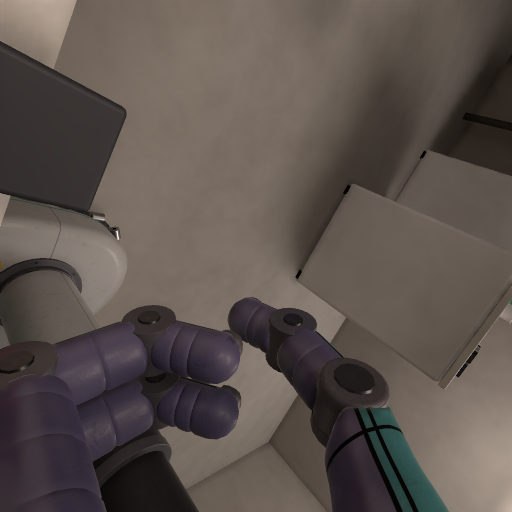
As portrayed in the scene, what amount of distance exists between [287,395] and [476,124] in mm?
3006

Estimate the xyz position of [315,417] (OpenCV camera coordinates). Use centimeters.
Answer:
(1.2, 3.3, 6.6)

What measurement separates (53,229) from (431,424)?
312.9 cm

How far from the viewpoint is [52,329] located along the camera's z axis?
1.873 ft

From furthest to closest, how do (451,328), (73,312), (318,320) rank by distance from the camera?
(318,320)
(451,328)
(73,312)

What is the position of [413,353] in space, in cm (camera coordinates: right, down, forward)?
(79.2, 49.0, 163.4)

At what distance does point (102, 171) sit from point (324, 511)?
12.934 ft

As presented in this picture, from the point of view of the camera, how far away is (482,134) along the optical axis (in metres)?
2.76

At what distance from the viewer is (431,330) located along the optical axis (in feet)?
5.25

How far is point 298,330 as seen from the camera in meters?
0.08

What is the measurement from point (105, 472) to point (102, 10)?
3.107ft

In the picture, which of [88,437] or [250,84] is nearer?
[88,437]

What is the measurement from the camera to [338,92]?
1488 millimetres

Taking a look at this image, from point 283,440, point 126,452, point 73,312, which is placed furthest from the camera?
point 283,440

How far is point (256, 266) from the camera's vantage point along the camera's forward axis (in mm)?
1740

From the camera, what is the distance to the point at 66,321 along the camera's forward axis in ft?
1.94

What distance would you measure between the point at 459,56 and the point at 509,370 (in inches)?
89.29

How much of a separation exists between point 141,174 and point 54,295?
0.53 m

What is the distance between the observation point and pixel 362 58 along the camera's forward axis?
1482 millimetres

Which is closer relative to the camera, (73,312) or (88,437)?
(88,437)

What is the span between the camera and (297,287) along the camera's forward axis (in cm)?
219.3

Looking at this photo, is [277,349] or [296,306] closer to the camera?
[277,349]

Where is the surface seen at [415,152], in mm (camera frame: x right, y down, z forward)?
(1175, -763, 2395)
